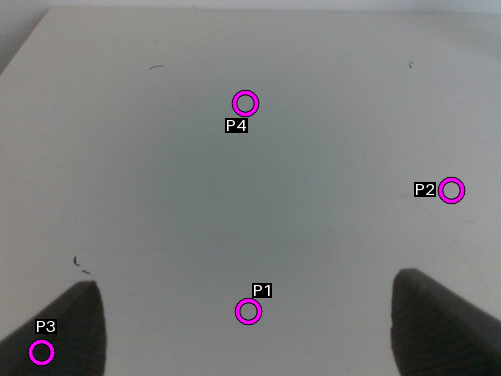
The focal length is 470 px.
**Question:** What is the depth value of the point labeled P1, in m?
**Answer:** 0.256 m

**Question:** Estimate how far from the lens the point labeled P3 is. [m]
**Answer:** 0.083 m

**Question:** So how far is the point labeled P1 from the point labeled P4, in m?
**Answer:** 0.218 m

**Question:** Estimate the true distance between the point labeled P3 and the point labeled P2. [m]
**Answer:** 0.311 m

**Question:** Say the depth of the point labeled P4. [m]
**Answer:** 0.422 m

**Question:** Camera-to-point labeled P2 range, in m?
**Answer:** 0.336 m

